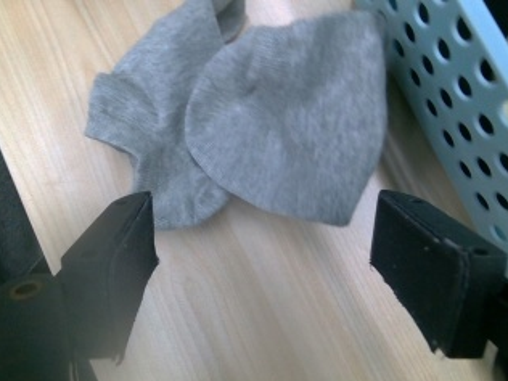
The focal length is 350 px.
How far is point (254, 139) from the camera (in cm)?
16.3
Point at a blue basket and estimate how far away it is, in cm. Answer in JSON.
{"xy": [487, 121], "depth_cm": 12.3}
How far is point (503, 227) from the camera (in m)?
0.14
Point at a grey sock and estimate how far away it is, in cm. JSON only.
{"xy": [270, 113], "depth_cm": 15.9}
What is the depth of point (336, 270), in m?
0.18
